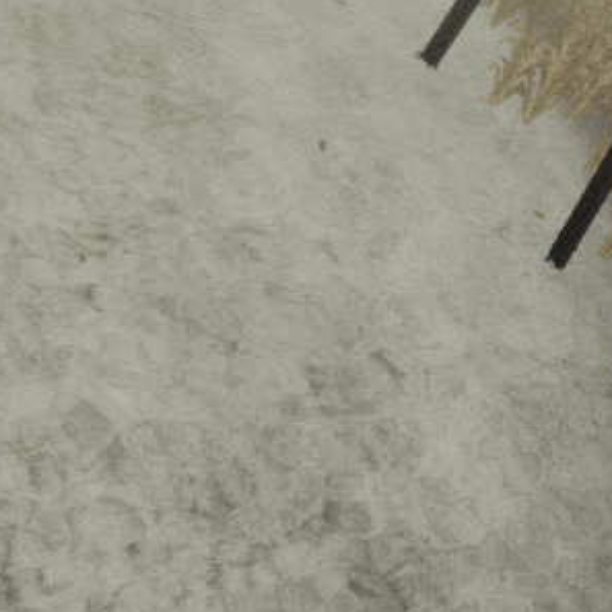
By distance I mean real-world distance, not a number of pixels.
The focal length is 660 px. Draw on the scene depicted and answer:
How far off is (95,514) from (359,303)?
10.7 ft

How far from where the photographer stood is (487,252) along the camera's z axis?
8.04 m

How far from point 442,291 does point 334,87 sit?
10.8ft

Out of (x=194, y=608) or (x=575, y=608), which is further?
(x=575, y=608)

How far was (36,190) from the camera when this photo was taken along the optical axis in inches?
239

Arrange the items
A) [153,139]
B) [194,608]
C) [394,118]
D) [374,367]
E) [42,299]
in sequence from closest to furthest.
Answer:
[194,608]
[42,299]
[374,367]
[153,139]
[394,118]

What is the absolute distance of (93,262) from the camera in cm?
580

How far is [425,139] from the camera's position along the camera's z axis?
9.06 m

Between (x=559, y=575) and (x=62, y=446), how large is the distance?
4248mm

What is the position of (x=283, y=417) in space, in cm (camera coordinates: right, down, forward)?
(-17, 95, 548)

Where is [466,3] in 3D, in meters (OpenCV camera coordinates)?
(2.23, -4.04, 9.39)

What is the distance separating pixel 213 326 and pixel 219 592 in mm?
2287

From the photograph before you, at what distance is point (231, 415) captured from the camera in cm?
533

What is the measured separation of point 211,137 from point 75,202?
6.03 feet

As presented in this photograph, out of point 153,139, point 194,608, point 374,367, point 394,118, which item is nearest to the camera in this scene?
point 194,608

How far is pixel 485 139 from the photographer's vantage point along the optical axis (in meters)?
9.70

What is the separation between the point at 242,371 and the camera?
18.5 ft

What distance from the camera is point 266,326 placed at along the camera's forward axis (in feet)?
19.8

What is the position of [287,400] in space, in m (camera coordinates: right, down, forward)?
(-0.14, 0.83, 5.60)

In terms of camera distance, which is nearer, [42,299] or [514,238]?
[42,299]

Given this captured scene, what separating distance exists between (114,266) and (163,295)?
0.47 meters

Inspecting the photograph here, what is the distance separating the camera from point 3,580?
402 cm
